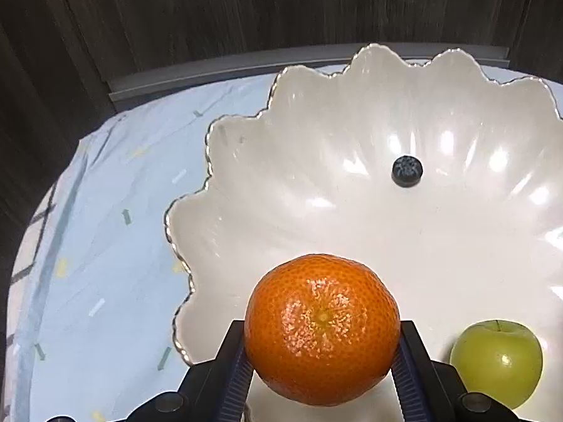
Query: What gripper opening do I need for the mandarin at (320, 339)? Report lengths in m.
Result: 0.041
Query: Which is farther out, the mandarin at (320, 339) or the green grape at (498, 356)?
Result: green grape
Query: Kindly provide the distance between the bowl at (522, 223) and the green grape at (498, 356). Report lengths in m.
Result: 0.125
